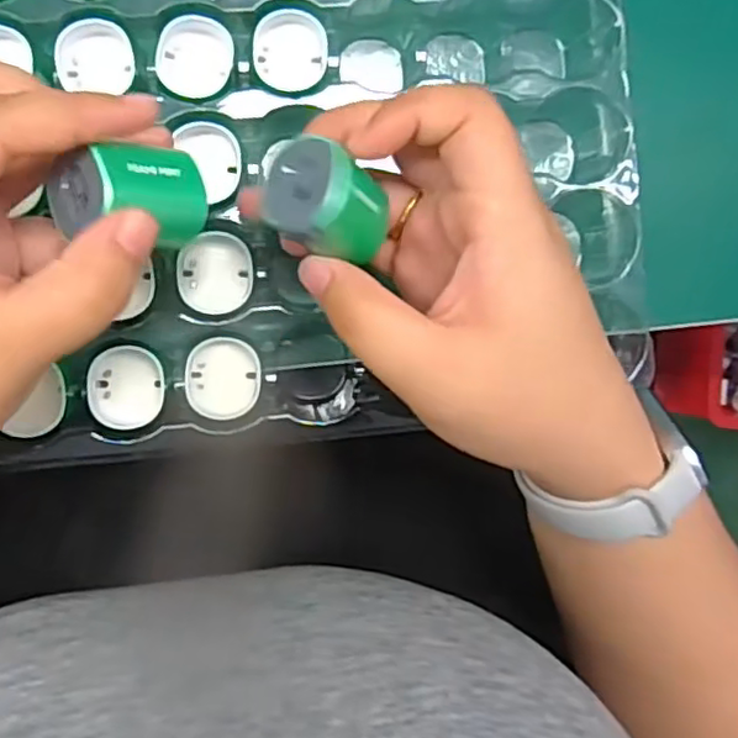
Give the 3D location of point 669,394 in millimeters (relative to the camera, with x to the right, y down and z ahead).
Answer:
(389, 23, 1017)

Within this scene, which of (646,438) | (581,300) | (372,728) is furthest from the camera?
(646,438)

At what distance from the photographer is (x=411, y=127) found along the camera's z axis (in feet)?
0.686

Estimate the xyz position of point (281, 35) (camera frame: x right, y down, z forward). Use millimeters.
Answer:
(-35, -132, 278)

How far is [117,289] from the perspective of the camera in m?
0.190

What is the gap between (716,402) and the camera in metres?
0.977

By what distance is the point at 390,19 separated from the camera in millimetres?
306

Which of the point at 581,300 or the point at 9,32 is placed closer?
the point at 581,300

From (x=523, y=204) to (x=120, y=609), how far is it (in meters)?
0.165

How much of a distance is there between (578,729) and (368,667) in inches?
2.31

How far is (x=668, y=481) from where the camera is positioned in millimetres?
244

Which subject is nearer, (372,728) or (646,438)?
(372,728)

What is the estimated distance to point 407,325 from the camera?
222 mm

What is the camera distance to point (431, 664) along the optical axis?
0.683ft

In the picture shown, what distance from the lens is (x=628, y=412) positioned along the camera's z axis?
0.241 meters

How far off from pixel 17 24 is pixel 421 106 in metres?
0.155

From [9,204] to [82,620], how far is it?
5.01 inches

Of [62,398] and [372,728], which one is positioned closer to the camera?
[372,728]

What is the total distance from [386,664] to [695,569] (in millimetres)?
131

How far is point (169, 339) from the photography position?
0.888 feet

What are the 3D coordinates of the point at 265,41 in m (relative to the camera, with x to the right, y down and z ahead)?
(-0.041, -0.129, 0.277)

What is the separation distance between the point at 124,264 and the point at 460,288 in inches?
3.79

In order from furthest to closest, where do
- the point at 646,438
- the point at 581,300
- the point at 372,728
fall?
the point at 646,438 > the point at 581,300 > the point at 372,728
